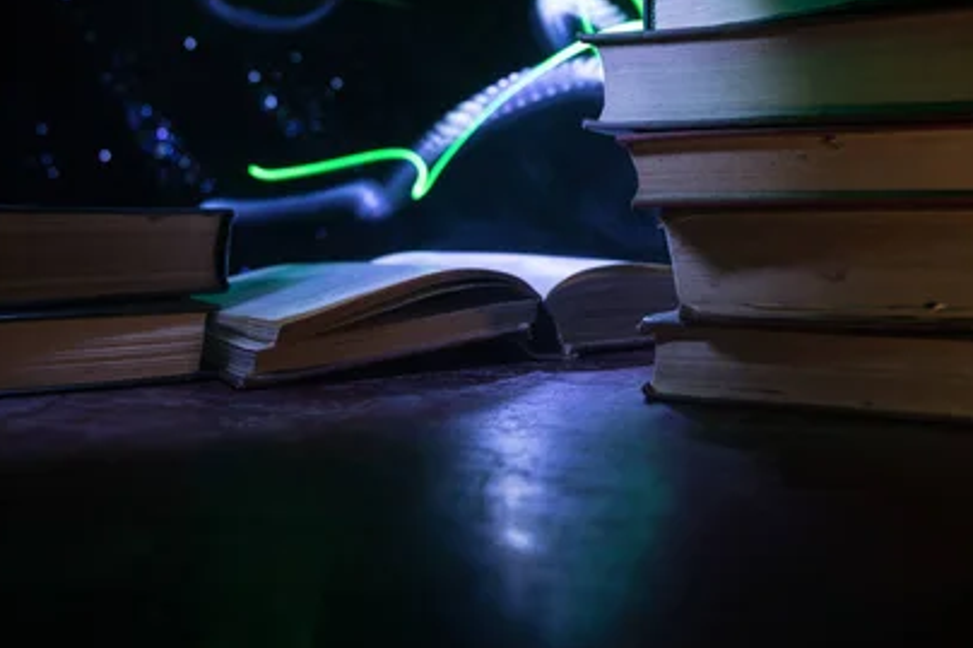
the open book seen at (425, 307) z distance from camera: 699 millimeters
